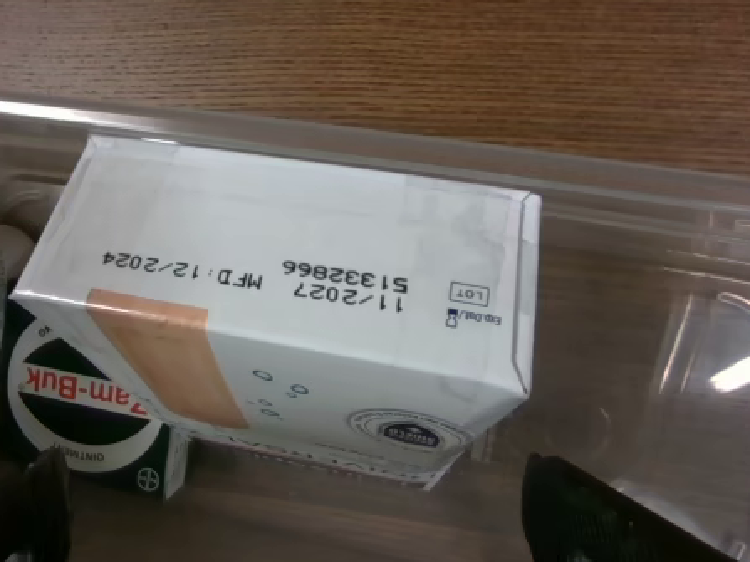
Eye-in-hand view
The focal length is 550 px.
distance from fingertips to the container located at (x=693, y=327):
0.147 m.
